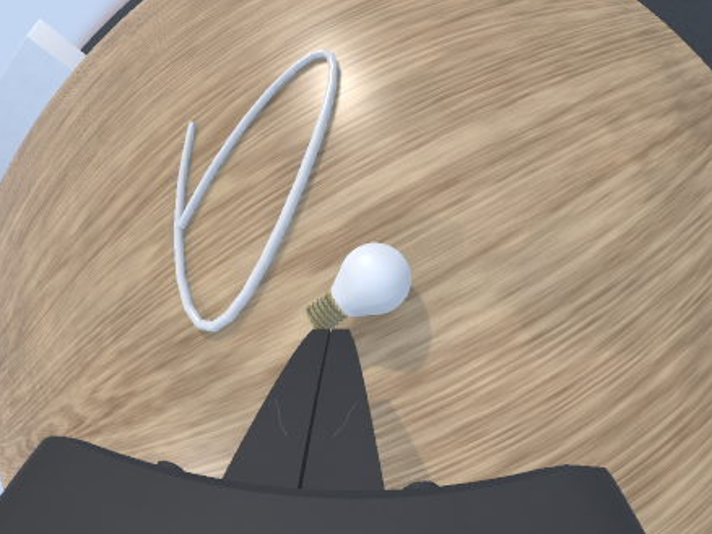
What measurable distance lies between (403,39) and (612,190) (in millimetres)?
133

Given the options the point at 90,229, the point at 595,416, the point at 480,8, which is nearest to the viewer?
the point at 595,416

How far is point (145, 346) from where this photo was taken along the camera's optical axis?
6.00 inches

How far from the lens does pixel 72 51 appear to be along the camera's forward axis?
71.0 centimetres

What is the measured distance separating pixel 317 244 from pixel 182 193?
0.09m

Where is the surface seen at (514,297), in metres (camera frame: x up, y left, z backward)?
(-0.011, -0.058, -0.110)

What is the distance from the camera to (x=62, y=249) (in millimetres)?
206

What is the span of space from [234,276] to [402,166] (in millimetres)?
90

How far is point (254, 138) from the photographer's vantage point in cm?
15.9

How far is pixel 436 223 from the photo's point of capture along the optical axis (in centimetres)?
12.4

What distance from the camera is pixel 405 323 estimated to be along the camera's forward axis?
119 mm

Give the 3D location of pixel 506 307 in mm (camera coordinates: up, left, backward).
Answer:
(-15, -55, -110)

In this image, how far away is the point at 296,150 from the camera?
150 millimetres

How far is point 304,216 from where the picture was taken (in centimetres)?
14.0

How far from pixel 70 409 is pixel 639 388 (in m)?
0.35

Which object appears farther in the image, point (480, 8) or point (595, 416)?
point (480, 8)

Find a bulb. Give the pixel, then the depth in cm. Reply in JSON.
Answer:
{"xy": [363, 286], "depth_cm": 10.1}

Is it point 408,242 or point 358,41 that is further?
point 358,41
